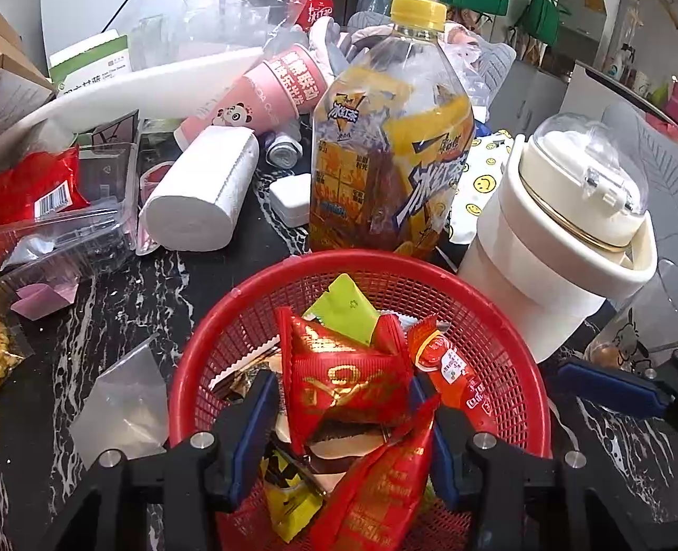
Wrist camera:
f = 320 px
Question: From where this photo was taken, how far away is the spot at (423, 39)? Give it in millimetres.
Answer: 135 mm.

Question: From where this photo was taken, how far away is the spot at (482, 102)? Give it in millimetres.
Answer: 358 mm.

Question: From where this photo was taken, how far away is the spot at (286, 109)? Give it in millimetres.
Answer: 325 mm.

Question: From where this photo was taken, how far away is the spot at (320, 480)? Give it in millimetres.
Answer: 101 mm.

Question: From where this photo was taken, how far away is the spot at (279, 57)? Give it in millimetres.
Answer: 304 mm.

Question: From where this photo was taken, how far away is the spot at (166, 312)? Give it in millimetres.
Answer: 214 mm.

